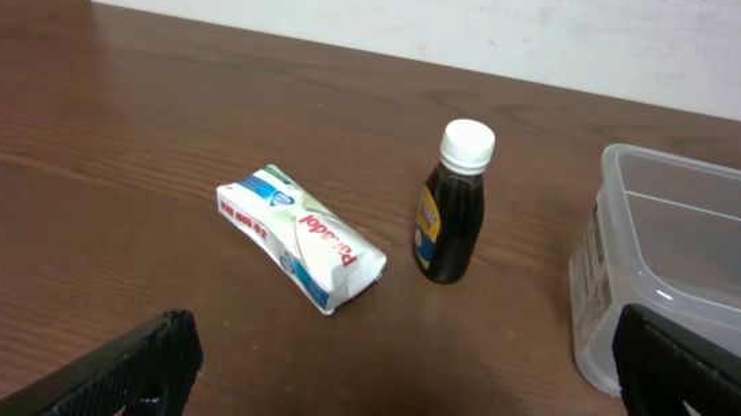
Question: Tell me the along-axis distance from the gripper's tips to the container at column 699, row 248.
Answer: Something like 182 millimeters.

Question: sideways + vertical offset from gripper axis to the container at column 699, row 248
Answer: Move 215 millimeters to the right and 109 millimeters down.

